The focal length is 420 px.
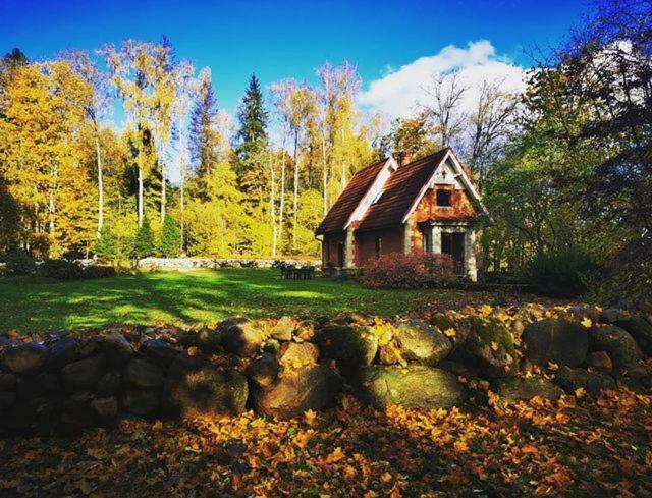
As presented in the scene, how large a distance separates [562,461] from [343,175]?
1487 inches

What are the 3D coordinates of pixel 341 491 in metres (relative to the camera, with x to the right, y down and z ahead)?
(0.12, 1.77, 3.07)

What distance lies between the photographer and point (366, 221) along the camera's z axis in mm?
23844

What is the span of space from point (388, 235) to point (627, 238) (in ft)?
49.7

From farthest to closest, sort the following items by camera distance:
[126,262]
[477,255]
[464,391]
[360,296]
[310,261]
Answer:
[310,261] → [126,262] → [477,255] → [360,296] → [464,391]

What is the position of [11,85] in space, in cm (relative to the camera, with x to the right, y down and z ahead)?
(-2253, -1176, 3006)

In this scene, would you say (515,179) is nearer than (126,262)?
Yes

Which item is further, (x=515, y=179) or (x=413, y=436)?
(x=515, y=179)

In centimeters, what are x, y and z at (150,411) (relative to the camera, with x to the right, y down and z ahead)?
(-171, 159, 409)

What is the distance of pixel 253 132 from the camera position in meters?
48.6

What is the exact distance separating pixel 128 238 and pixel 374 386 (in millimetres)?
34736

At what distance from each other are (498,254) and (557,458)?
55.8 feet

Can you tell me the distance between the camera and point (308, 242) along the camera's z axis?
4162cm

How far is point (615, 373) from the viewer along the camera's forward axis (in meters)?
5.14

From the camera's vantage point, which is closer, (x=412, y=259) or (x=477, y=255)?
(x=412, y=259)

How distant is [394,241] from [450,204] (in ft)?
12.6

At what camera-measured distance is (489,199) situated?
17.8 meters

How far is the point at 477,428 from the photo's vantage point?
4109mm

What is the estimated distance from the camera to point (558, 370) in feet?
16.4

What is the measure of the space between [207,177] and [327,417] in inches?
1549

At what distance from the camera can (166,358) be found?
423cm

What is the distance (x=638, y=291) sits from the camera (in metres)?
6.19

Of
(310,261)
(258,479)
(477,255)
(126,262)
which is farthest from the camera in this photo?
(310,261)
